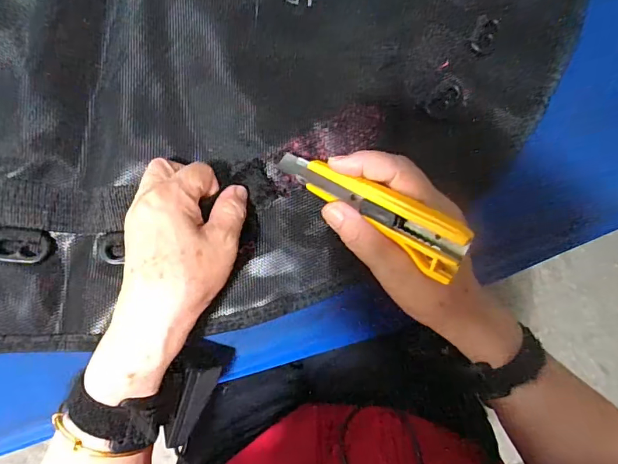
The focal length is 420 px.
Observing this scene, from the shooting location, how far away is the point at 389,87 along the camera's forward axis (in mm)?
373

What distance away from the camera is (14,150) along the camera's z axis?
1.109 feet

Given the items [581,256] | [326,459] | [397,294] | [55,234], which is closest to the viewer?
[397,294]

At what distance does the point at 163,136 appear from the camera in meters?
0.354

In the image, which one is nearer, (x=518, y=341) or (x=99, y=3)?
(x=518, y=341)

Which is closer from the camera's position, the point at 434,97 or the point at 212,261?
the point at 212,261

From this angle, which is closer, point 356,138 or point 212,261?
point 212,261

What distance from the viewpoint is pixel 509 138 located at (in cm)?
38.2

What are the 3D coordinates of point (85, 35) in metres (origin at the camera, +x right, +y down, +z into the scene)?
(-0.193, -0.169, 0.362)

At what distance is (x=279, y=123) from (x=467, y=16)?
0.205m

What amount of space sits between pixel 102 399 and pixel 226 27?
0.303 metres

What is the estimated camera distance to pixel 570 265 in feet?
3.541

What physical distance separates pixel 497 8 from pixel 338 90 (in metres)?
0.169

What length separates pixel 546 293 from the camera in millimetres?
1106

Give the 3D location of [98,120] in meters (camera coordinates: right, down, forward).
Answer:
(-0.177, -0.094, 0.354)

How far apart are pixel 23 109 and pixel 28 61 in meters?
0.043

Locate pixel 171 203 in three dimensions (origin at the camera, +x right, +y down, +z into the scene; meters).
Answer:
(-0.088, -0.018, 0.270)

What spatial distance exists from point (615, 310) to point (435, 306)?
1.100 metres

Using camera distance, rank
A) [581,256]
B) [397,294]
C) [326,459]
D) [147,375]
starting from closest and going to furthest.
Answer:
[147,375] → [397,294] → [326,459] → [581,256]

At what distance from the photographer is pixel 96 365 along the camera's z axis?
0.261 m

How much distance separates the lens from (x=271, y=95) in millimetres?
362

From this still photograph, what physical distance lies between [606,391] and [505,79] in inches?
44.68

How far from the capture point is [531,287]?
1.126 m
